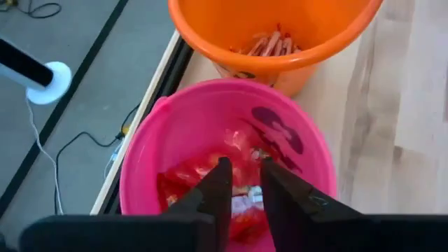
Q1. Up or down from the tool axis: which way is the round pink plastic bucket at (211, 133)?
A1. down

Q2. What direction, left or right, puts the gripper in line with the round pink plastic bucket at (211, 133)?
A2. left

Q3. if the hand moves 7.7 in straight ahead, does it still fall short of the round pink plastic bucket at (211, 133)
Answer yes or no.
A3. no

